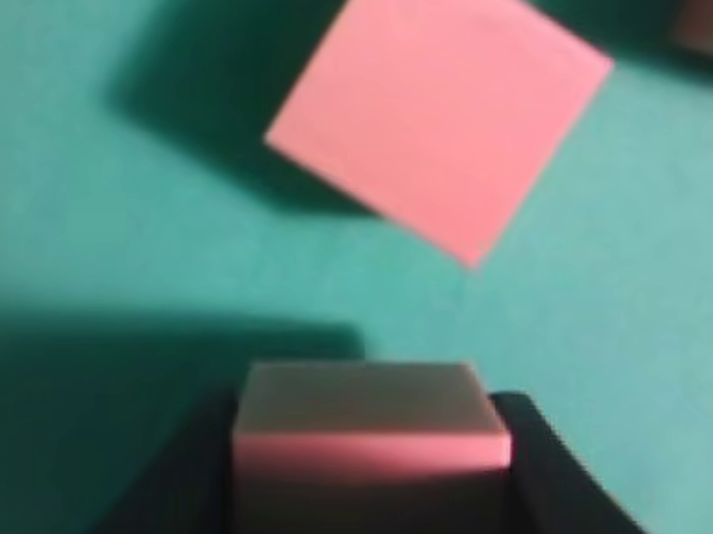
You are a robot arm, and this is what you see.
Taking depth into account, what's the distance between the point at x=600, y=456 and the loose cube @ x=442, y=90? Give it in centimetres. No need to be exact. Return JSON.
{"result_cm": 7}
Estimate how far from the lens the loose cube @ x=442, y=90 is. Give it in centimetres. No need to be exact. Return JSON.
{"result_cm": 11}
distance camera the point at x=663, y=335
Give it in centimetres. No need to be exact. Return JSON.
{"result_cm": 15}
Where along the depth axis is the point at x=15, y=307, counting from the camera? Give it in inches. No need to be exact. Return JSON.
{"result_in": 6}
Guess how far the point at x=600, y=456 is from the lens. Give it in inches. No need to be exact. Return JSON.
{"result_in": 6}
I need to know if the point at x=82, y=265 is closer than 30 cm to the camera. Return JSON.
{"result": true}
